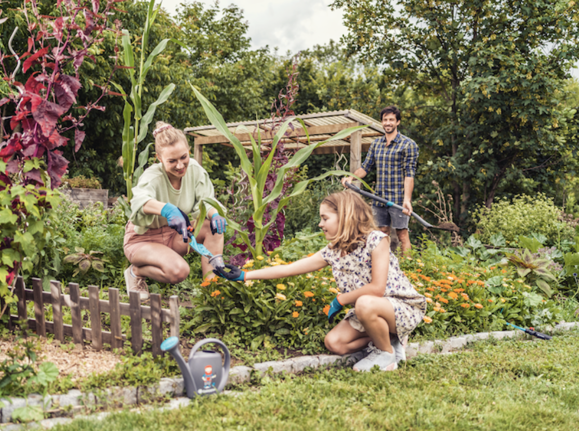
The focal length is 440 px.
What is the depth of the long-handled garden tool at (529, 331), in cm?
337.5
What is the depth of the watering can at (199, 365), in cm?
207.4
